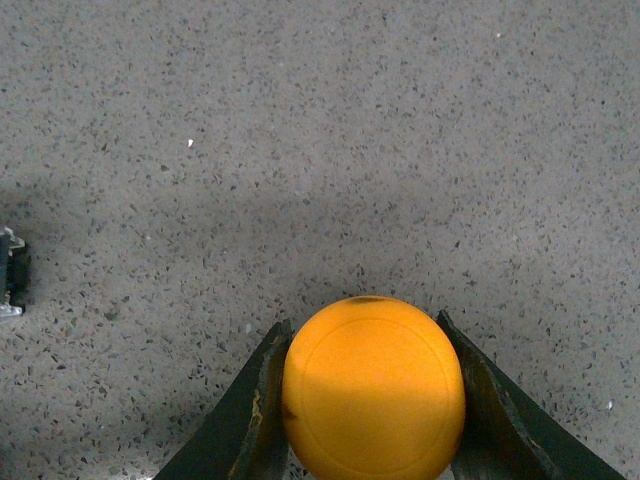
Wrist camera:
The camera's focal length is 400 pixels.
Q: Guess how far the spot at pixel (389, 345) is from the lens. In cm, please. Number only.
A: 8.0
Q: Guess how far the spot at pixel (270, 281) is from the lens. In cm, please. Number only.
A: 16.5
Q: Guess how far the spot at pixel (424, 151) is from the lens. In cm, please. Number only.
A: 19.3
Q: Guess how far the spot at pixel (603, 202) is from the lens. In cm, please. Number only.
A: 19.4
